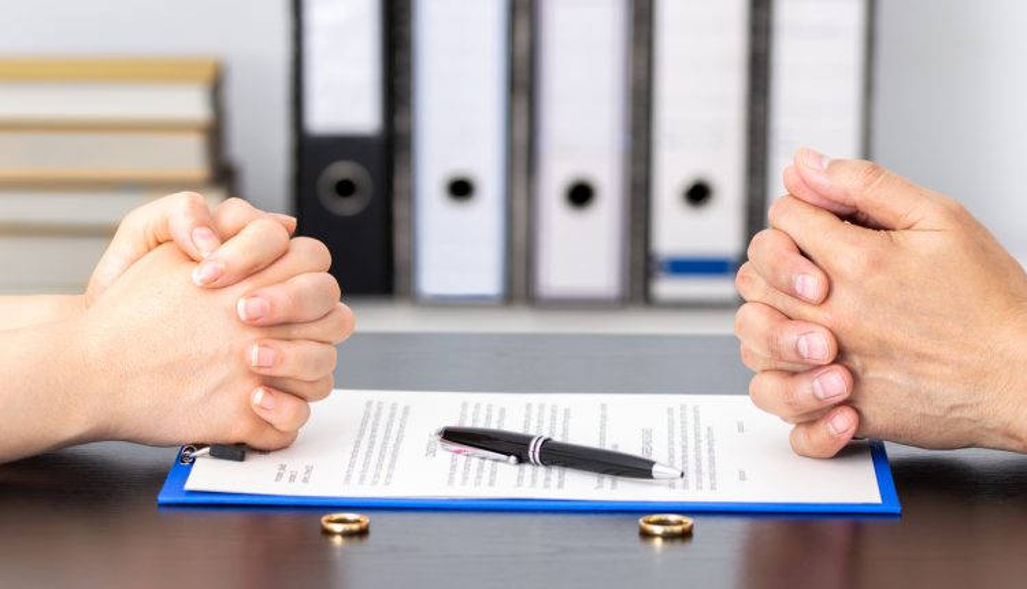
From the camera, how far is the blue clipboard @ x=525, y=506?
0.977 meters
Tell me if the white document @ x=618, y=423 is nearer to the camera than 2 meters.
yes
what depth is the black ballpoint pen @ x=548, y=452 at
1.020 meters
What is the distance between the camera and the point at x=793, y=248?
1.052 meters
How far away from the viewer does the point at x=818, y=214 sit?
1.050 meters
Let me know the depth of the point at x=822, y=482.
1.010 meters
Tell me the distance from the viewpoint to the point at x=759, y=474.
1.019 meters
